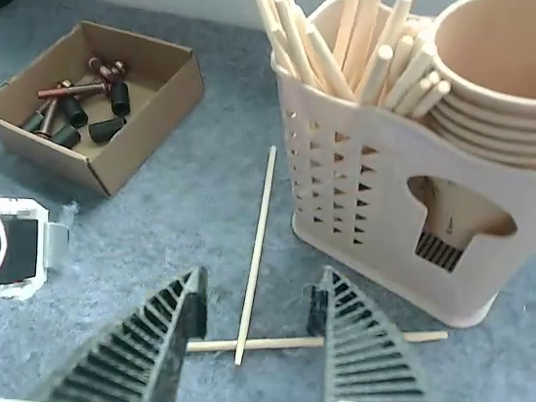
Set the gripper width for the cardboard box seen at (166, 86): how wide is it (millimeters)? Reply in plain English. The span of the cardboard box seen at (166, 86) from edge to edge is 161 millimeters.
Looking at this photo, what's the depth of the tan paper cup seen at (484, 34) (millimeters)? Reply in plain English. The tan paper cup seen at (484, 34) appears at a camera distance of 191 millimeters.
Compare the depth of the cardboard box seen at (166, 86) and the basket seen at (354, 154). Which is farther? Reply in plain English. Depth comparison of the cardboard box seen at (166, 86) and the basket seen at (354, 154): the farther is the cardboard box.
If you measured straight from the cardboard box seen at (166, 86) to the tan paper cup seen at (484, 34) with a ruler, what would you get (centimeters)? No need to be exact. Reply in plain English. In the real scene, the cardboard box seen at (166, 86) and the tan paper cup seen at (484, 34) are separated by 26 centimeters, point to point.
